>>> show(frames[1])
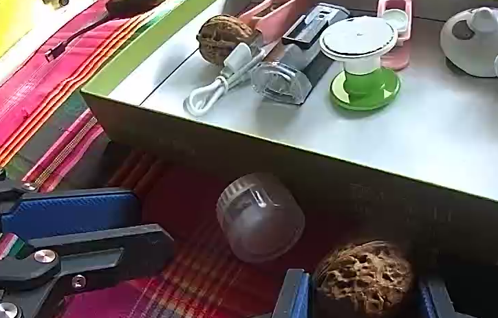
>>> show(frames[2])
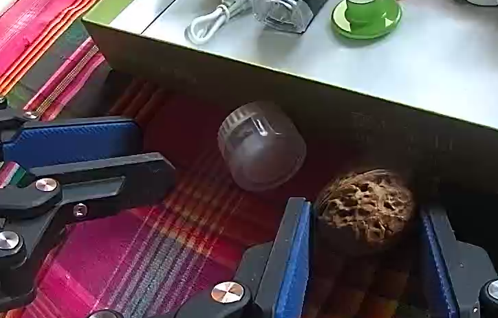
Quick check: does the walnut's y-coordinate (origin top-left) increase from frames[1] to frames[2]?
no
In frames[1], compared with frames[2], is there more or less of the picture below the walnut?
less
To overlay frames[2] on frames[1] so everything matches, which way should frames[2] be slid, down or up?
down
